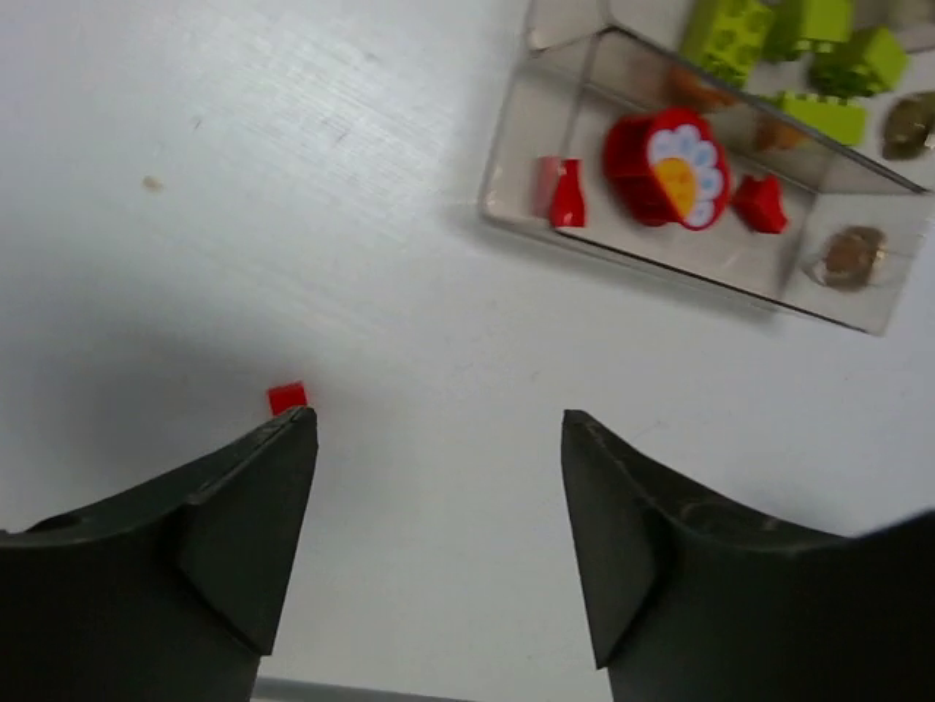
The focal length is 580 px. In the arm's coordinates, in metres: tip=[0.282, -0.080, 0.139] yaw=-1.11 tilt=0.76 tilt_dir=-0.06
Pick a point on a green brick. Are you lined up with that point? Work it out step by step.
Green brick: at (836, 117)
Spot straight below the gripper: (327, 330)
Offset right in the picture ~ 0.264 m
Offset up in the picture ~ 0.102 m
Picture right, in the arm's axes = (cos(yaw), sin(yaw)) = (cos(-1.11), sin(-1.11)) = (0.445, -0.896)
Picture up, in the arm's axes = (-sin(yaw), cos(yaw)) = (0.896, 0.445)
Move = offset right * picture right + offset up * picture up = 0.264 * (0.445, -0.896) + 0.102 * (0.896, 0.445) = (0.209, -0.191) m
New position = tip + move = (0.282, -0.080) + (0.209, -0.191) = (0.491, -0.271) m
Length of the move = sqrt(0.209**2 + (-0.191)**2) = 0.283 m
Lined up (within 0.02 m)? 0.283 >= 0.02, so no
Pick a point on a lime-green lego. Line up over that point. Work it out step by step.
Lime-green lego: at (810, 25)
Spot straight below the gripper: (327, 330)
Offset right in the picture ~ 0.233 m
Offset up in the picture ~ 0.142 m
Picture right, in the arm's axes = (cos(yaw), sin(yaw)) = (cos(-1.11), sin(-1.11)) = (0.445, -0.896)
Picture up, in the arm's axes = (-sin(yaw), cos(yaw)) = (0.896, 0.445)
Move = offset right * picture right + offset up * picture up = 0.233 * (0.445, -0.896) + 0.142 * (0.896, 0.445) = (0.231, -0.146) m
New position = tip + move = (0.282, -0.080) + (0.231, -0.146) = (0.513, -0.226) m
Length of the move = sqrt(0.231**2 + (-0.146)**2) = 0.273 m
Lined up to begin with (within 0.02 m)? 0.273 >= 0.02, so no
